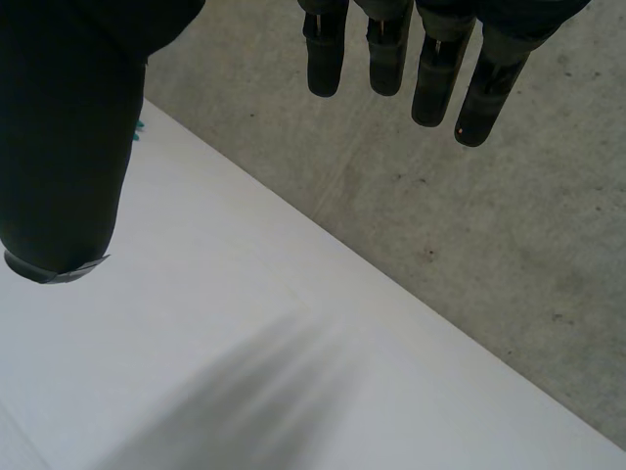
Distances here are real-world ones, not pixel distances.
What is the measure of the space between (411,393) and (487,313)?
0.274 metres

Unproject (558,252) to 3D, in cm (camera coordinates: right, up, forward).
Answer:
(35.9, -2.9, 55.2)

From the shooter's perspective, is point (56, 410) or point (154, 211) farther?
point (154, 211)

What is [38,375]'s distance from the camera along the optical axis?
0.743ft

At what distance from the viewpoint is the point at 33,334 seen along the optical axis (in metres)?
0.247

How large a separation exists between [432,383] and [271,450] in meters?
0.242

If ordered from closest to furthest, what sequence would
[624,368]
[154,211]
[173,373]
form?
[173,373] < [154,211] < [624,368]

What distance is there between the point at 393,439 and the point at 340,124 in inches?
19.69

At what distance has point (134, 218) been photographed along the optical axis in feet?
1.365

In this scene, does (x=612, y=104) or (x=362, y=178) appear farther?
(x=362, y=178)

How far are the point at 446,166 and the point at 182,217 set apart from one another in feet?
1.319

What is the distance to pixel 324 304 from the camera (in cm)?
46.5

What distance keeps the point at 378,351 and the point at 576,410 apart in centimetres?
36.9

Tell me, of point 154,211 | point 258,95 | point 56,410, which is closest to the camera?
point 56,410

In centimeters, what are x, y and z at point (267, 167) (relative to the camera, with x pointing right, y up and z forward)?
(-8.1, 12.4, 74.8)

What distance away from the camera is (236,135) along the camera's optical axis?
2.529 feet

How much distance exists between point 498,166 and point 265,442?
0.499 m

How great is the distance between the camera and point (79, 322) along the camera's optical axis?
0.889 feet

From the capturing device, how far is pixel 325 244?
64.4 centimetres

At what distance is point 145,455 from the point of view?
0.719ft

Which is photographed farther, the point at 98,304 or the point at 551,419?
the point at 551,419

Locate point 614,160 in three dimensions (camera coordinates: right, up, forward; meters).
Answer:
(0.407, 0.096, 0.509)

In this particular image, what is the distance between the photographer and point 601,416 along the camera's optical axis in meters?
0.556
